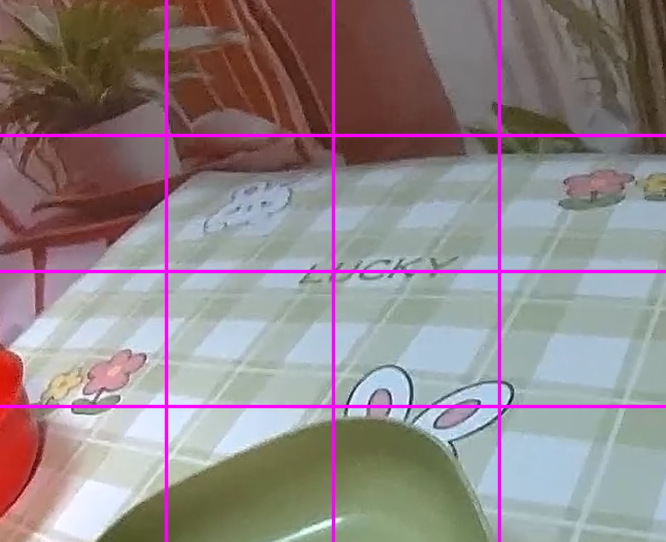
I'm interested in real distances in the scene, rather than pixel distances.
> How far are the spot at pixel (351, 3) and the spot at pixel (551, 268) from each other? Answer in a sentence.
They're about 28.4 centimetres apart.
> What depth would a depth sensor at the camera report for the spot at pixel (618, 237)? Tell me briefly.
38.8 centimetres.
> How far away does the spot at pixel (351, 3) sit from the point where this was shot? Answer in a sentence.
The spot at pixel (351, 3) sits about 55.8 centimetres away.
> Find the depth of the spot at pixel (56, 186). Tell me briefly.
79.8 centimetres, roughly.
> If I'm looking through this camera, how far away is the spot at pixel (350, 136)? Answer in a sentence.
That's 64.9 centimetres.
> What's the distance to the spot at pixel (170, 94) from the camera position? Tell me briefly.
67.9 centimetres or so.
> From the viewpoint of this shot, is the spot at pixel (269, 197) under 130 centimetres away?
yes
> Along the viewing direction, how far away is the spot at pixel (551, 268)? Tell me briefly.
Looks like 38.2 centimetres.
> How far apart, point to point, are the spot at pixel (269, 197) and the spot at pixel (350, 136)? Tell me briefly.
Somewhere around 9.9 centimetres.
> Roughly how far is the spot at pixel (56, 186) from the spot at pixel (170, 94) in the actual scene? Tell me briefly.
~20.2 centimetres
